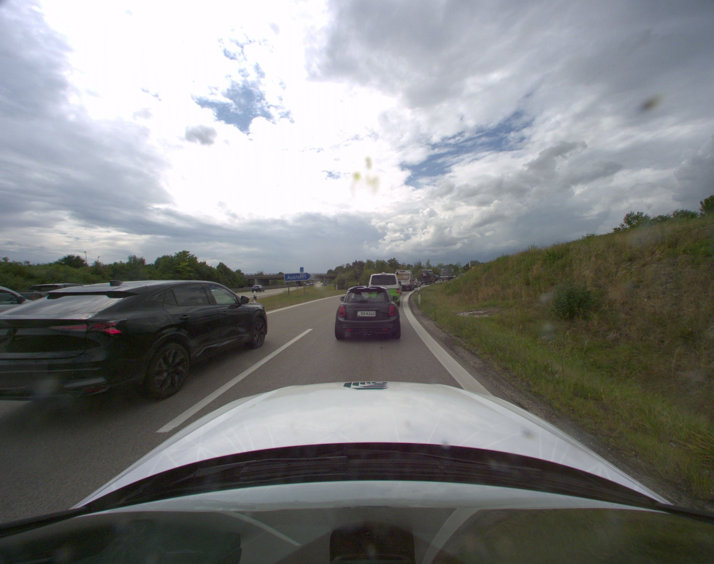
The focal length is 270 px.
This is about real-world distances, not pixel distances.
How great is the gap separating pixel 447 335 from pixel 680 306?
4900 millimetres

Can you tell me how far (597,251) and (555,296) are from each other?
4.47m

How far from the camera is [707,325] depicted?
516 centimetres

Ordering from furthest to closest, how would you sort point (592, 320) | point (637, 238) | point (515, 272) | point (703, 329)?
1. point (515, 272)
2. point (637, 238)
3. point (592, 320)
4. point (703, 329)

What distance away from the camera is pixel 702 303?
5540 mm

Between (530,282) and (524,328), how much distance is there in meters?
4.74

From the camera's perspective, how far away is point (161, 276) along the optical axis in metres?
64.9

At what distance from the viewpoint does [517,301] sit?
1143 cm

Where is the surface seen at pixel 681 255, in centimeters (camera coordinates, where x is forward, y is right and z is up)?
(728, 870, 66)

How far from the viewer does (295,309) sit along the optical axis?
48.2 ft

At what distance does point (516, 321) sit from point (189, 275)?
83227mm

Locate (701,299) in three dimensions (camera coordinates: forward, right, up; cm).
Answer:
(557, 708, -39)

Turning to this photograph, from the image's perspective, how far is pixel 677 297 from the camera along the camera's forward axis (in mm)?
6100

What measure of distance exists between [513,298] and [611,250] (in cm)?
380

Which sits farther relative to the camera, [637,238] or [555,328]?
[637,238]

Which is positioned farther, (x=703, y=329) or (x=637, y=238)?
(x=637, y=238)

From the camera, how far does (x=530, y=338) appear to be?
7674 millimetres

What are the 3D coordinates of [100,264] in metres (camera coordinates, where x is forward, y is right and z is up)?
(51.63, -50.46, 3.03)

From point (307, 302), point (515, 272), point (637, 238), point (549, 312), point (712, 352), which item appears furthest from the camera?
point (307, 302)

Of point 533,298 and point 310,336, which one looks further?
point 533,298

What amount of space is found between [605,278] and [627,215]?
62137mm

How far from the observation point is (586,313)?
7851 millimetres

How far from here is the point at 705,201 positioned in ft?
111
